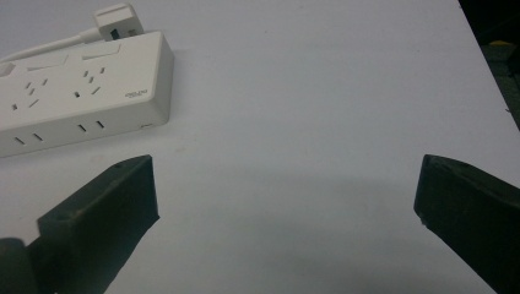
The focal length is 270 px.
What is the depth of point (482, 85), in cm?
18.0
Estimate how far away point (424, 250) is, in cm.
12.2
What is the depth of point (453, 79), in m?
0.186
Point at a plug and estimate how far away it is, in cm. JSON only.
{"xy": [115, 18], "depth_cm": 23.4}
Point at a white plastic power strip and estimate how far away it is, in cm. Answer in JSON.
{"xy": [88, 92], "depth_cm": 18.5}
